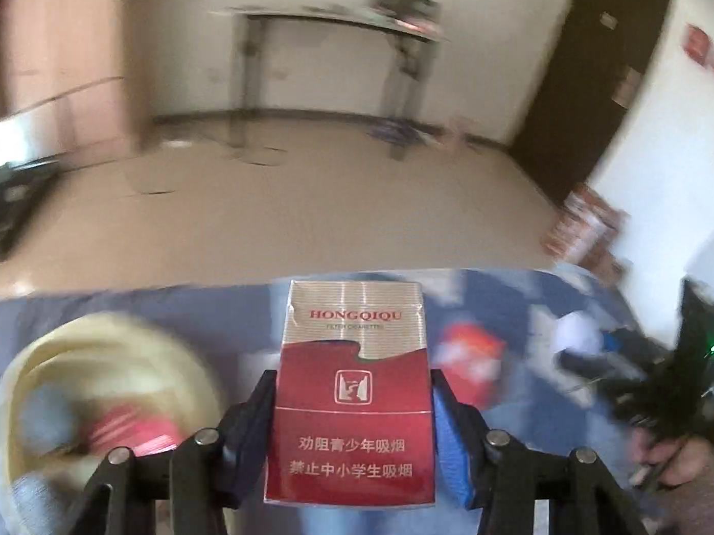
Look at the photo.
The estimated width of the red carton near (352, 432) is 5 centimetres.
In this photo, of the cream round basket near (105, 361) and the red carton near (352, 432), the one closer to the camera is the red carton.
